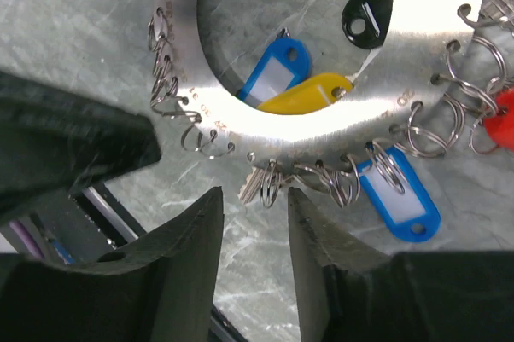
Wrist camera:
1. In top-left-origin pixel coordinates, is the y of the blue key near [283, 67] minus the y of the red key near [511, 129] positive or negative?
Negative.
2. Moving the center of a region of interest from the blue key near [283, 67] over to the red key near [511, 129], is the horizontal move to the left or right?
Right.
3. If a vertical line is drawn on the image halfway between the yellow-headed key near [312, 95] and the red key near [511, 129], is the yellow-headed key near [312, 95] to its right or left?
Left.
